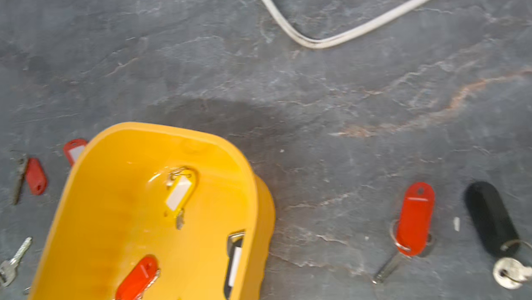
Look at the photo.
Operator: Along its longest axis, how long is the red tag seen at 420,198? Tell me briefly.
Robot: Somewhere around 4.9cm.
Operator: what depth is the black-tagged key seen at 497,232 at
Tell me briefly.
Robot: It's roughly 18.8cm from the lens.
